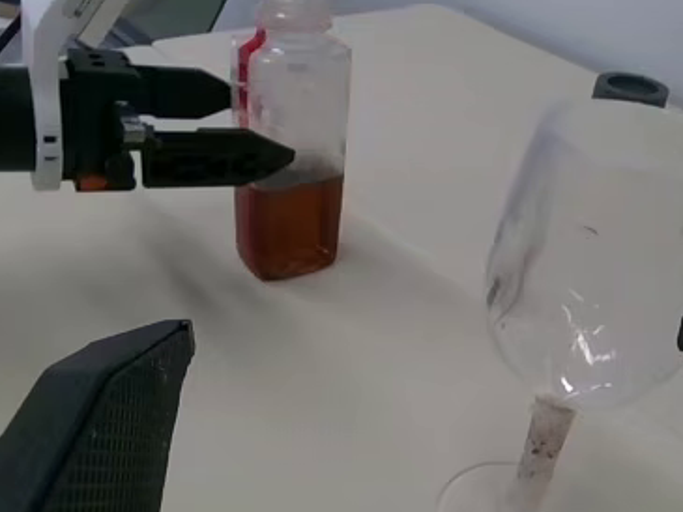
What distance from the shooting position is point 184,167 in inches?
13.24

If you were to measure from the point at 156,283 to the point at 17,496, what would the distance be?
0.35 m

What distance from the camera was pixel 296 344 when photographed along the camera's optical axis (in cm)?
37.3

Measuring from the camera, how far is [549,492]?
0.30 metres

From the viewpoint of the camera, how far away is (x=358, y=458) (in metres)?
0.31

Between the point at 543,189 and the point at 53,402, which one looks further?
the point at 543,189

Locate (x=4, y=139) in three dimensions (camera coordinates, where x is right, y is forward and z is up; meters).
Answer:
(-0.144, 0.317, 0.050)

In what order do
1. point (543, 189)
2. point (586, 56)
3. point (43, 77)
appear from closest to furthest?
point (543, 189)
point (43, 77)
point (586, 56)

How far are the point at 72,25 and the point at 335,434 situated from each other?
205mm

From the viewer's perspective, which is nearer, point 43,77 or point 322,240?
point 43,77

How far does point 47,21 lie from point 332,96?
5.18 inches

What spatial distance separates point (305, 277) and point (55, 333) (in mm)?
136

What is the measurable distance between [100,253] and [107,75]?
0.13 meters

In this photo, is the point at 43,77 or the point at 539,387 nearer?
the point at 539,387

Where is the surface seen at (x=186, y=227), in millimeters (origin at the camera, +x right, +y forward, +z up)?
(-96, 456, 18)

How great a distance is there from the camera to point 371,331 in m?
0.39

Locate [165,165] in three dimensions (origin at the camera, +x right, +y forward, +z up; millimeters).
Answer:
(-79, 334, 41)

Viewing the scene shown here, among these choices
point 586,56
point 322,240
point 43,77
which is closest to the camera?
point 43,77

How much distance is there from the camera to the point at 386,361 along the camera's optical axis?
0.37 m

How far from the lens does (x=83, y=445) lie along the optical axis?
67 millimetres

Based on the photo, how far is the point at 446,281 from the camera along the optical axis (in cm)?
42.6

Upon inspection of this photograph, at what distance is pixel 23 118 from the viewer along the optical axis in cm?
31.5

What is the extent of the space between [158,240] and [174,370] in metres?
0.36
